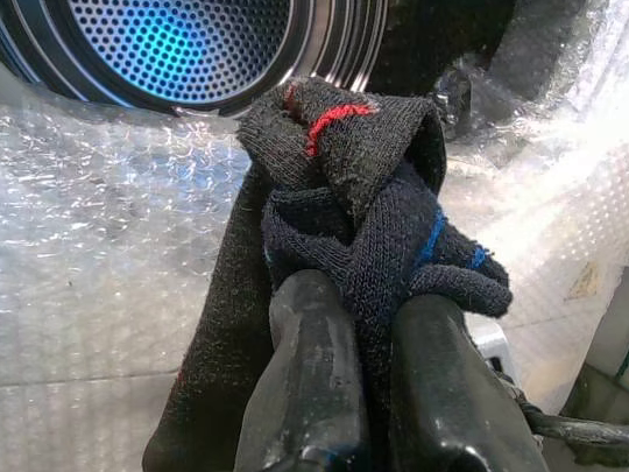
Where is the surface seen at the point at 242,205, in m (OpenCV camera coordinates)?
(-0.018, -0.008, 0.119)

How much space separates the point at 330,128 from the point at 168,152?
13.4 centimetres

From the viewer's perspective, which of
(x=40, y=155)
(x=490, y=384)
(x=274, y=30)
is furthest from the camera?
(x=274, y=30)

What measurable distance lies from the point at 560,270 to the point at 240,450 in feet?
1.096

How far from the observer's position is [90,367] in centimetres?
21.5

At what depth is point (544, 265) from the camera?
1.070ft

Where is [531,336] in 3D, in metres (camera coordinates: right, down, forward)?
(0.163, 0.075, 0.349)

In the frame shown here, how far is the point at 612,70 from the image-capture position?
282 mm

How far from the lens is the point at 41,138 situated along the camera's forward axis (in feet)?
0.644

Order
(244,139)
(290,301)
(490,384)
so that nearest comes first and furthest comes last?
(490,384), (290,301), (244,139)

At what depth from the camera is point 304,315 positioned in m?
0.075

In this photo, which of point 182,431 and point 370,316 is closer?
point 370,316

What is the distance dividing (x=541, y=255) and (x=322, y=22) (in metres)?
0.607

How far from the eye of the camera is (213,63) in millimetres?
770

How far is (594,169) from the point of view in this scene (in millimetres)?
311

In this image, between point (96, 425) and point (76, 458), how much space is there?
0.064ft

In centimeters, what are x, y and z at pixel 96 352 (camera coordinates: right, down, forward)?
(-9.9, 5.3, 21.4)

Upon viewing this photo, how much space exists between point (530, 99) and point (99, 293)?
278mm

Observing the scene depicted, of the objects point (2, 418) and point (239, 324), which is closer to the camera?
point (239, 324)

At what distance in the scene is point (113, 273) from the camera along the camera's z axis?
0.210 m

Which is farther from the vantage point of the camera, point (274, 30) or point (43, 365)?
point (274, 30)

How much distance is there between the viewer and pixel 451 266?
0.093 m

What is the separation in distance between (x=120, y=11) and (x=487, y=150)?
0.631 meters
